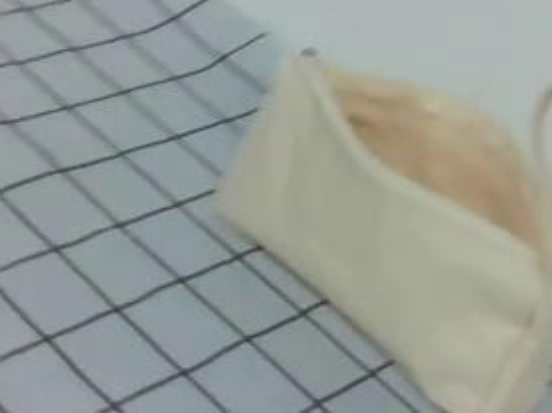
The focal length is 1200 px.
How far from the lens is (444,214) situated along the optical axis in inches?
21.04

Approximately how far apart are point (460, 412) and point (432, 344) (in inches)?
1.31

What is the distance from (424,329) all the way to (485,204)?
7.0 cm

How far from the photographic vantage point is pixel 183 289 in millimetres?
582

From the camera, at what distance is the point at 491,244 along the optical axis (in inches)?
20.74

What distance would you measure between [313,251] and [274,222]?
1.07 inches

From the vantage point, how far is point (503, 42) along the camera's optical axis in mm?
652

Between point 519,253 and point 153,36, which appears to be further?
point 153,36

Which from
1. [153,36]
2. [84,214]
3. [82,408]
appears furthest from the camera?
[153,36]

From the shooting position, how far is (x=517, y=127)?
2.172 ft

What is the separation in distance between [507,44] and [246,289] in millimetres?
198

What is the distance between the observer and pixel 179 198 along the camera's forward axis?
0.636 m

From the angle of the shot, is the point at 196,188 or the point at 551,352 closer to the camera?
the point at 551,352

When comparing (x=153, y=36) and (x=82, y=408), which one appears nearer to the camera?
(x=82, y=408)

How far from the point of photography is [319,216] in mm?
583

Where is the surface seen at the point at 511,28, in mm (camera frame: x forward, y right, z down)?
(645, 126, -95)

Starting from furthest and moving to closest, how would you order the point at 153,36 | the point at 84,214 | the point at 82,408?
the point at 153,36, the point at 84,214, the point at 82,408

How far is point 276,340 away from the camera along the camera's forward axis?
0.569 m

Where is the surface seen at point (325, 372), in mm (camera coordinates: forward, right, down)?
(559, 23, 78)

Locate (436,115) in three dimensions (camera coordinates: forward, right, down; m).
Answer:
(0.603, 0.081, -0.046)

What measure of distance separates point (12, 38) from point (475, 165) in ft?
0.965

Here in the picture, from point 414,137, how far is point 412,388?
0.417 ft

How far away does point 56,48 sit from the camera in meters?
0.721
